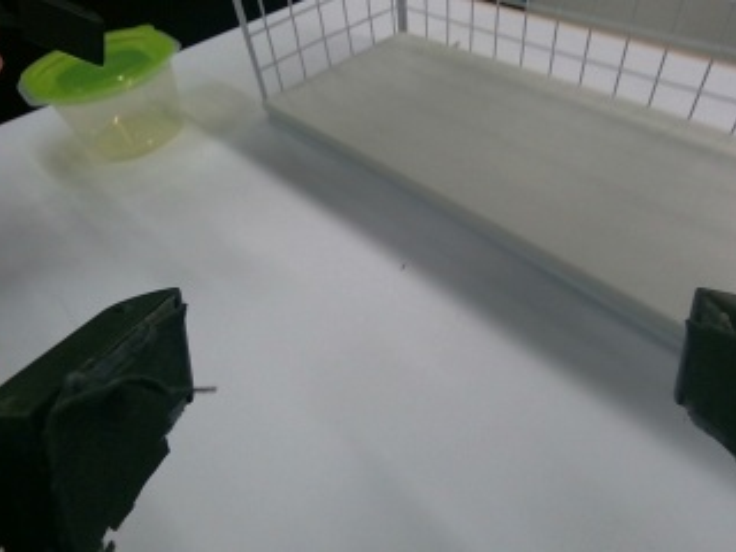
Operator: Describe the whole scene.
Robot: A white surface holds a clear plastic tub with a green lid and a white wire rack with a flat pale base. Two dark gripper fingers reach in from the left and right edges. The area at the top left is dark.
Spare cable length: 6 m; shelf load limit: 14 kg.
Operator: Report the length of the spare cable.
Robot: 6 m
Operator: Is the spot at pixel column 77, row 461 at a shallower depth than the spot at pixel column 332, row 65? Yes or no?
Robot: yes
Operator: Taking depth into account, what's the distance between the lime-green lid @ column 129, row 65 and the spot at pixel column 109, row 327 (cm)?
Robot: 34.6 cm
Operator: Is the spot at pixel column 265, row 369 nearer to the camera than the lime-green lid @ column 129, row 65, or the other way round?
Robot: the spot at pixel column 265, row 369
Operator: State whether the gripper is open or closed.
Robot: Open
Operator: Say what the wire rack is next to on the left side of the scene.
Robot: The wire rack is next to a clear plastic container.
